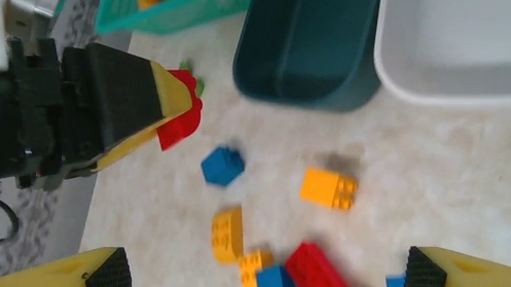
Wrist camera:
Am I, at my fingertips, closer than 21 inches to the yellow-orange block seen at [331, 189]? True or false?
true

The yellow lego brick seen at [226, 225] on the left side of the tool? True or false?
true

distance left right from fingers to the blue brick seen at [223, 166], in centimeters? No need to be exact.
left 5 centimeters

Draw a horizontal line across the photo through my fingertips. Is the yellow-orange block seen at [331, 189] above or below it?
above

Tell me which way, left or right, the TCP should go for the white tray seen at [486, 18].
right

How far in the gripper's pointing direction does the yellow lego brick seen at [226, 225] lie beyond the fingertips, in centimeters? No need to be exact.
29 centimeters

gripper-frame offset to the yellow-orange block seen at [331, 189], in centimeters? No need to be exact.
right 6 centimeters; down 15 centimeters; forward 23 centimeters

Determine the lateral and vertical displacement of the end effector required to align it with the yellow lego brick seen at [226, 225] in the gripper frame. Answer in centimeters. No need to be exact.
left 4 centimeters; down 24 centimeters

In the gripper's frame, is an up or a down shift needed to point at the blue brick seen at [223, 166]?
down

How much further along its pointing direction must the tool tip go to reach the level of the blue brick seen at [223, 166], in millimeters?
331 millimeters

